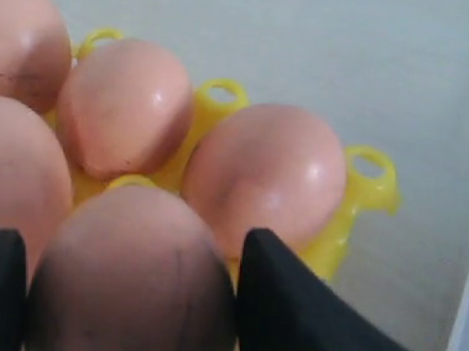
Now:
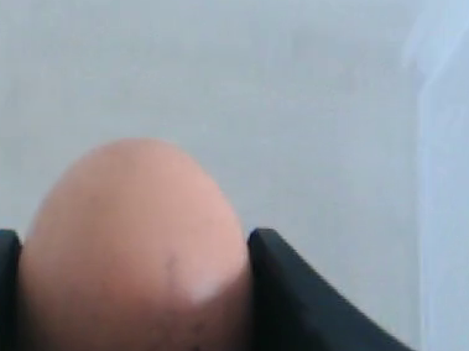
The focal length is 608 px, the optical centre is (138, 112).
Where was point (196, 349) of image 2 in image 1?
moved
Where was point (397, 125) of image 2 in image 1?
out of view
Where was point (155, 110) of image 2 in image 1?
out of view
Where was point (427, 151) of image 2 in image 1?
out of view
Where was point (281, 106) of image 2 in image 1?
out of view
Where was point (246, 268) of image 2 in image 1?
on the gripper
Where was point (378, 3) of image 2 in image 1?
out of view
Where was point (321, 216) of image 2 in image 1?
out of view
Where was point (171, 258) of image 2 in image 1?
moved
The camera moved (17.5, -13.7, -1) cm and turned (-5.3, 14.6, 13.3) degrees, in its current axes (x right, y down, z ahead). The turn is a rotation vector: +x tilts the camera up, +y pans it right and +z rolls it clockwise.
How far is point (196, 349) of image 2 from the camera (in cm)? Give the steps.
In image 1: it moved, so can't triangulate
Depth by eye ≈ 9.2 cm
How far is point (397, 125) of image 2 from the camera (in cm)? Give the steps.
In image 1: out of view, so can't triangulate
Depth by eye ≈ 30.2 cm
